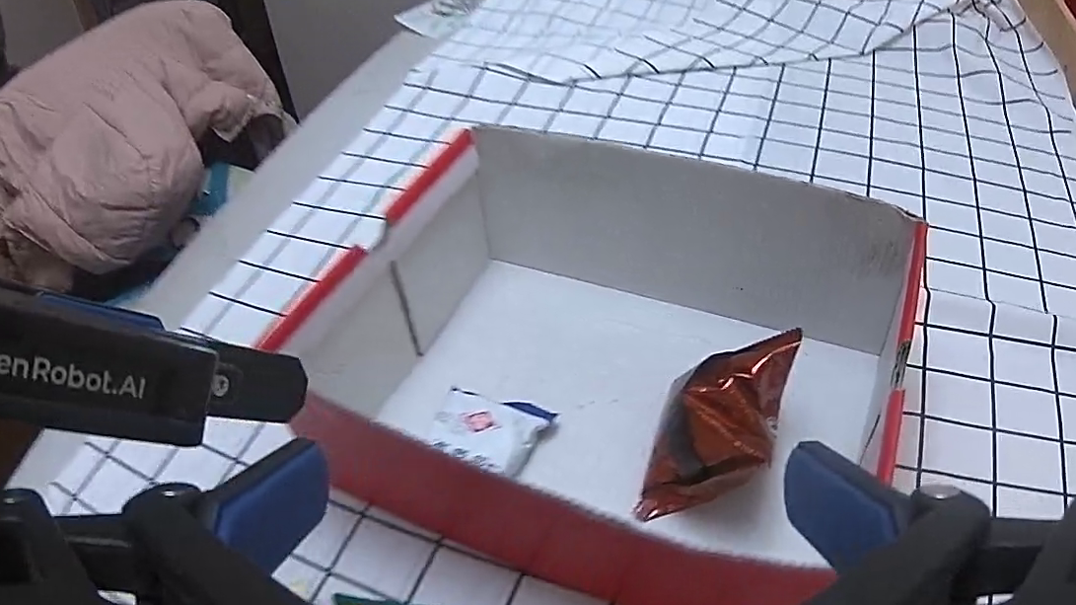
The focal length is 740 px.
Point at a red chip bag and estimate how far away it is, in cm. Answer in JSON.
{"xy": [714, 439], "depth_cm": 32.8}
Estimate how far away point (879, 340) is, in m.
0.41
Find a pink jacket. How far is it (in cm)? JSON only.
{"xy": [84, 163], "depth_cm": 86.9}
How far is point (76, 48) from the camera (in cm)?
92.1
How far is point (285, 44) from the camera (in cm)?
129.8
